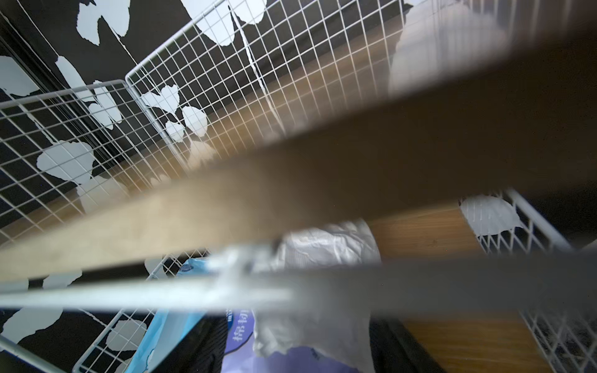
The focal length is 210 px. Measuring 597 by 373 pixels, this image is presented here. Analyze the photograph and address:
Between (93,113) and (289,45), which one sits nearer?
(289,45)

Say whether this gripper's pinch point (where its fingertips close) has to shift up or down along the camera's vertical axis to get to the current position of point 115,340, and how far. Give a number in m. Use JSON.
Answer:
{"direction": "down", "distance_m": 0.307}

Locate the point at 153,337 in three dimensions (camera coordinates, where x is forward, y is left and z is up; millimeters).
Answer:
(175, 119, -114)

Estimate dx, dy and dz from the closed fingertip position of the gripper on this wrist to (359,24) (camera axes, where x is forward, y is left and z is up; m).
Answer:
(0.133, -0.069, 0.221)

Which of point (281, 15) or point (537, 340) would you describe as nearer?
point (537, 340)

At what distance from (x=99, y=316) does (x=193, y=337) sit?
2.239 ft

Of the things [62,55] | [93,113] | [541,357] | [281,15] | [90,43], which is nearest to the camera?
[541,357]

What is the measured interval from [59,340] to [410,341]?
733 mm

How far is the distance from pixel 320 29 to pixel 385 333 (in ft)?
0.919

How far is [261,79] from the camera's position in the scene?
306 mm

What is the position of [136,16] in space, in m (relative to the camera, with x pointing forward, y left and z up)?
(0.321, 0.244, 0.252)

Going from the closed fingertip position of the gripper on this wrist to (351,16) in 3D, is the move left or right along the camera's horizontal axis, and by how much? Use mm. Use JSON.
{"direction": "right", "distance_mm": 60}

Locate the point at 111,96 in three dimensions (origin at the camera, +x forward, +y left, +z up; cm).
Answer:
(45.7, 40.3, 19.5)

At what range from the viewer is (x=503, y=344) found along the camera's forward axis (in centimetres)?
11.5

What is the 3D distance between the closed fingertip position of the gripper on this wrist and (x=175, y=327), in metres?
0.138

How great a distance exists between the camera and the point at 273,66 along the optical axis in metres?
0.289

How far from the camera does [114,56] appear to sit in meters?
0.385

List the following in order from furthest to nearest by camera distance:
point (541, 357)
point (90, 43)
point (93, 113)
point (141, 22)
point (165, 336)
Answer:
point (93, 113), point (90, 43), point (141, 22), point (165, 336), point (541, 357)

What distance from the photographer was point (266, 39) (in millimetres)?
270

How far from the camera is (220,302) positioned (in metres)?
0.098

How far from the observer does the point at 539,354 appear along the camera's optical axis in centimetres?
10.7

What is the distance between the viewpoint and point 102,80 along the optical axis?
43.8 centimetres

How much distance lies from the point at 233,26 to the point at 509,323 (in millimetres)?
378

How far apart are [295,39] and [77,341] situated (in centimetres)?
74.6

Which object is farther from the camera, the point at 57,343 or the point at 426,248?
the point at 57,343

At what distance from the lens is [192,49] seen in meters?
0.319

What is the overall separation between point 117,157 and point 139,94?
0.252 m
